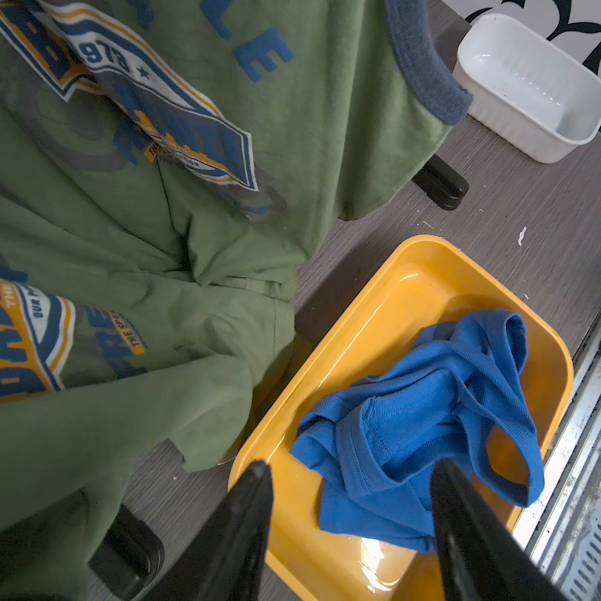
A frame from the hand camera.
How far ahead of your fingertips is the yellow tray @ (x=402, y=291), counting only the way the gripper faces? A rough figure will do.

The yellow tray @ (x=402, y=291) is 34 cm ahead.

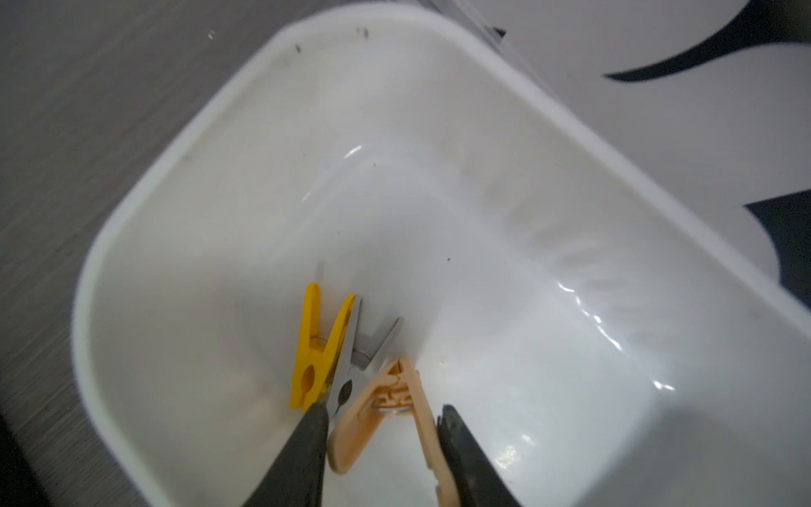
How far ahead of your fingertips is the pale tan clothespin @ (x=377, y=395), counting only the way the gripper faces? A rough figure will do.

The pale tan clothespin @ (x=377, y=395) is 2 cm ahead.

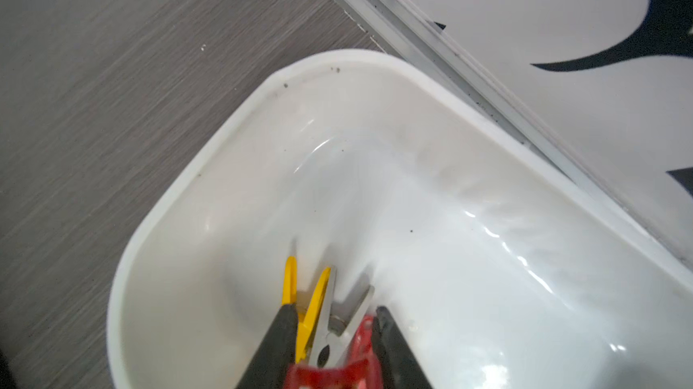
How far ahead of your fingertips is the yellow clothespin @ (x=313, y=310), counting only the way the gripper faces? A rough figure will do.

The yellow clothespin @ (x=313, y=310) is 3 cm ahead.

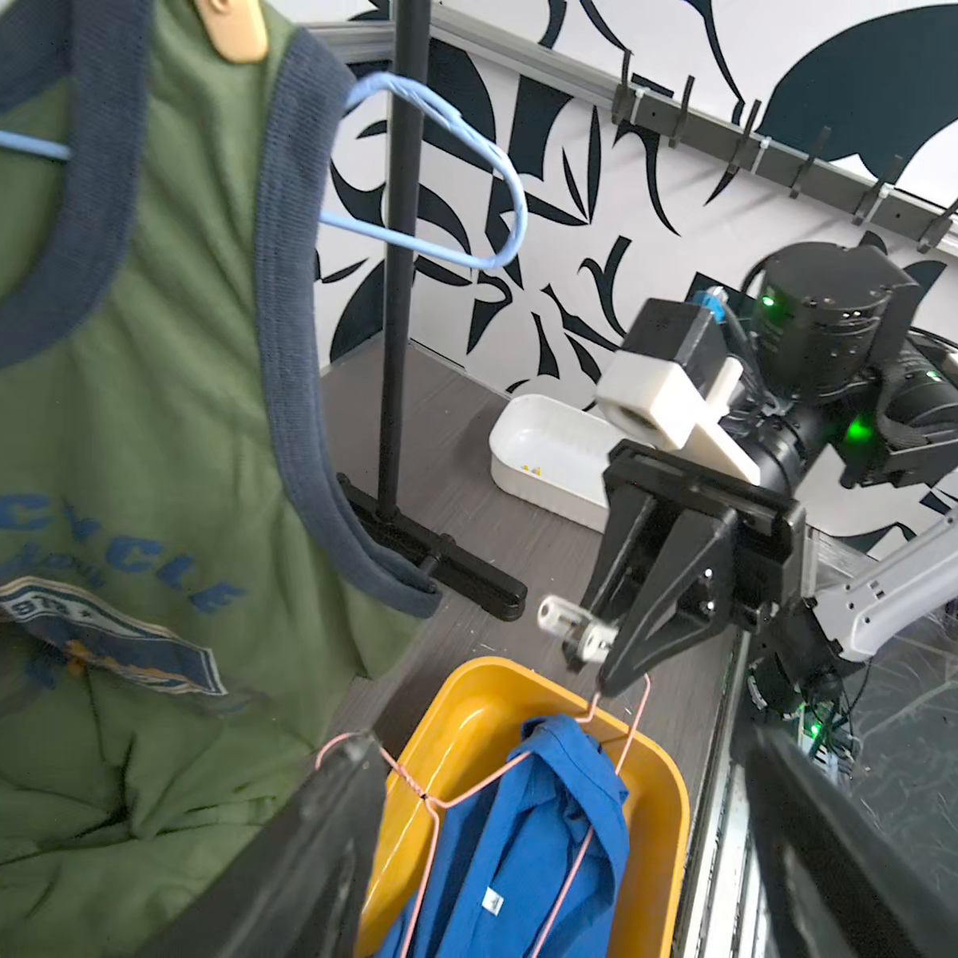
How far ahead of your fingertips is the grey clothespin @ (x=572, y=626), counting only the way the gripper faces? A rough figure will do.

The grey clothespin @ (x=572, y=626) is 11 cm ahead.

